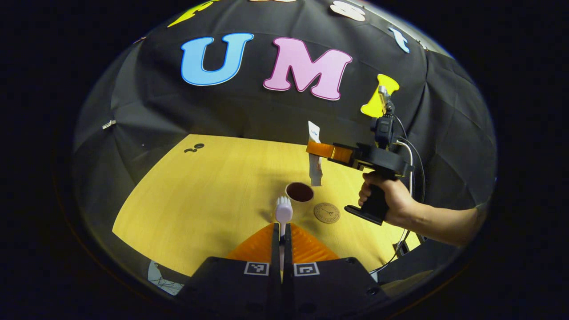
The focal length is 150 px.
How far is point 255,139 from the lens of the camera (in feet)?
2.46

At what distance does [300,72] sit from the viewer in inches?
19.05

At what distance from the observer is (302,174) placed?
0.56 m

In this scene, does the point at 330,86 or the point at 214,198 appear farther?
the point at 330,86

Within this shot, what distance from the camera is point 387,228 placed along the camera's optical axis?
1.174 feet

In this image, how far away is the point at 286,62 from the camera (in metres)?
0.45

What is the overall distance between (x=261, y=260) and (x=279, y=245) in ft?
0.09

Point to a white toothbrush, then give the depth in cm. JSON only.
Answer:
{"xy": [283, 212], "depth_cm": 12.9}

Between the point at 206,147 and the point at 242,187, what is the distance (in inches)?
13.46

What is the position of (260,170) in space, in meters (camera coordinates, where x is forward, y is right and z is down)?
(0.532, -0.090, 0.030)

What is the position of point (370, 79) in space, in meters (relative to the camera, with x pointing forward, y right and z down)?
(0.477, 0.421, -0.468)

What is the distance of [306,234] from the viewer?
0.12 metres

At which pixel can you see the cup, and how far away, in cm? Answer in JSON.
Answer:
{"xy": [299, 192], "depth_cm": 37.1}

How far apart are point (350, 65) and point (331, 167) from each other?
570 millimetres

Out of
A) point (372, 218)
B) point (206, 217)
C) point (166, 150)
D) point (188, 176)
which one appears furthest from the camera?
point (166, 150)

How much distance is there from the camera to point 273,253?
3.30 inches

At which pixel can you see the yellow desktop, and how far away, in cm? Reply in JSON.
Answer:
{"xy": [200, 191], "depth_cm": 38.7}

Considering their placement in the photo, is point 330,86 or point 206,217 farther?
point 330,86

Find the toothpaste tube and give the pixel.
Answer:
(315, 169)

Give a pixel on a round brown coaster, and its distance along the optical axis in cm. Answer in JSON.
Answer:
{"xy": [326, 212], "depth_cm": 40.5}

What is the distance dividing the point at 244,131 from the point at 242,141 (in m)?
0.06

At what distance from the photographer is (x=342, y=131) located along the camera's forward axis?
70.4cm
